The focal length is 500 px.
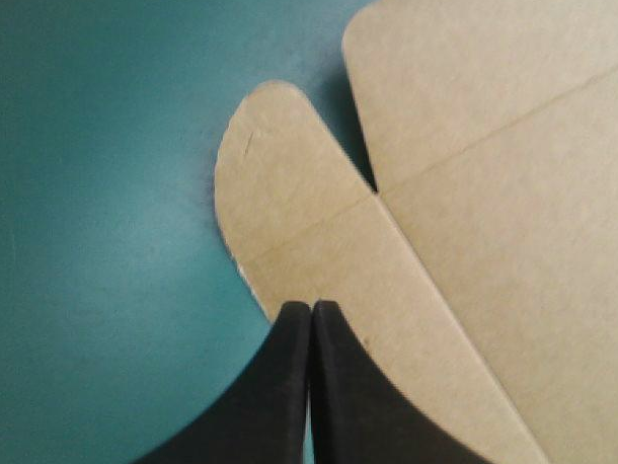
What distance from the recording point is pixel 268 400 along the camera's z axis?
3.09 inches

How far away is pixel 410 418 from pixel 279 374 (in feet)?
0.08

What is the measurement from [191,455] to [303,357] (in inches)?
1.34

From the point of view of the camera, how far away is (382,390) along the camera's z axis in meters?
0.08

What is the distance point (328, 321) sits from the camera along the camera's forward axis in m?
0.11

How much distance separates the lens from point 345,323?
0.11 meters

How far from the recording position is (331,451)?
0.222 ft

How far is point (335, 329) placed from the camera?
0.338ft

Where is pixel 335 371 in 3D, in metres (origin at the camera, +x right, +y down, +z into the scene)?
(0.005, 0.024, 0.088)

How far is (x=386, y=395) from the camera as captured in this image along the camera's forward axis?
82 mm

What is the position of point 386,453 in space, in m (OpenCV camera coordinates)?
(0.010, 0.028, 0.065)

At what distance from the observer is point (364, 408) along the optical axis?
0.08m

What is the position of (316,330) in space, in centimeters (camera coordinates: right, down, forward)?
(0.2, 2.0, 10.3)

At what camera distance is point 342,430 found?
71 mm

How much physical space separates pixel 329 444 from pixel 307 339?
0.03 meters
